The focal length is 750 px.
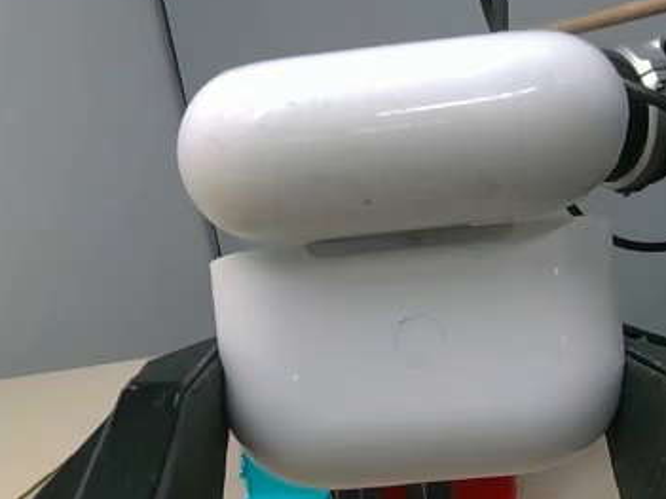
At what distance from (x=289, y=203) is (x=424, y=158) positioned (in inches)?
0.59

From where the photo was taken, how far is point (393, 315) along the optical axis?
8.7 centimetres

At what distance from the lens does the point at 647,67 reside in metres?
0.367

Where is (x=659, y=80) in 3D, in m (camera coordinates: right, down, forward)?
(0.157, -0.081, 0.364)

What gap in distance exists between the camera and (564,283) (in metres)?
0.085

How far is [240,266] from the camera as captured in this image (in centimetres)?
9.0

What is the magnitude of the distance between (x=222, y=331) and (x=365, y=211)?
24mm

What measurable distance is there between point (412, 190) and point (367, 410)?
2.6 centimetres

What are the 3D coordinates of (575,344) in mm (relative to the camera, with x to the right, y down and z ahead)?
(28, 11, 84)

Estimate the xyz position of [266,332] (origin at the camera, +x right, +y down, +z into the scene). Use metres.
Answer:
(-0.008, 0.010, 0.088)

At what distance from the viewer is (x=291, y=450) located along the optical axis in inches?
3.39

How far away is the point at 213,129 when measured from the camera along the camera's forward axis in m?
0.080

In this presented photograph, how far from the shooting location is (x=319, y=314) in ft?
0.286

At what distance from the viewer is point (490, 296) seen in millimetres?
86

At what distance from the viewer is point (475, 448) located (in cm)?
8.5
